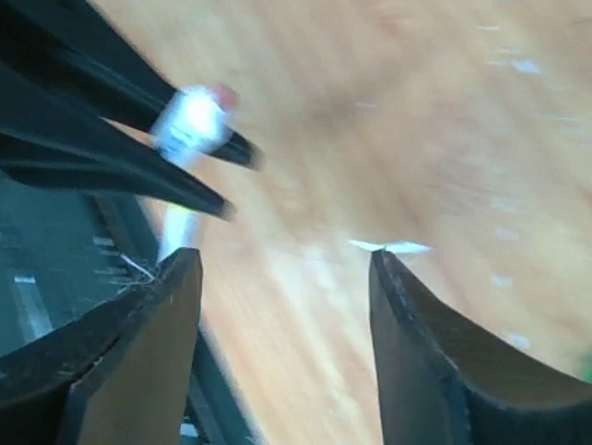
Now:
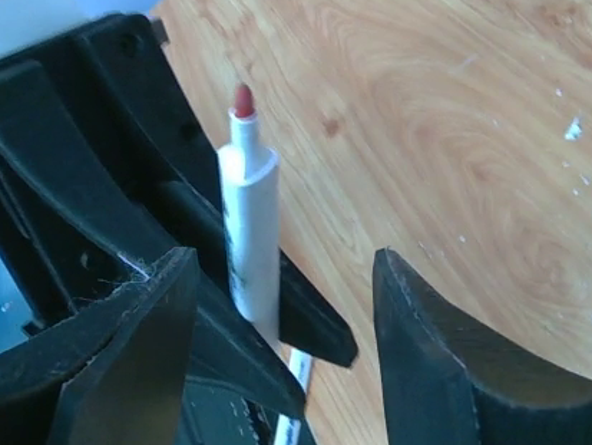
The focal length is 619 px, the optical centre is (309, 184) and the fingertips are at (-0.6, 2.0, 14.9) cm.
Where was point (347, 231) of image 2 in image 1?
[234, 81]
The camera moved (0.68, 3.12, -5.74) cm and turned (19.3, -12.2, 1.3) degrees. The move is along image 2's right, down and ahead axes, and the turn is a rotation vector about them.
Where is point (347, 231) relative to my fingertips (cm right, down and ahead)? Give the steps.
In image 1: (234, 81)
Lens distortion: small
With the camera's turn undone = (234, 81) rotated by (-19.3, 12.2, -1.3) degrees = (368, 293)
Parallax in y = 293 - 231 = 62 px
Pixels from centre = 293 - 184 = 109 px
Depth = (focal length · move down - pixels from centre · move ahead) / parallax = (619 · 3.12 - 109 · (-5.74)) / 62 = (1931.28 - (-625.66)) / 62 = 2556.94 / 62 = 41.2 cm
Right of the camera = (x - centre x) · depth / focal length = (347 - 309) · 41.2 / 619 = 2.5 cm
Down from the camera = (y - centre y) · depth / focal length = (231 - 184) · 41.2 / 619 = 3.1 cm
Offset = (right, down, depth) - fingertips = (2.5, 3.1, 41.2) - (-0.6, 2.0, 14.9) = (3.1, 1.1, 26.3) cm
If I closed now, would that point be between the fingertips? no
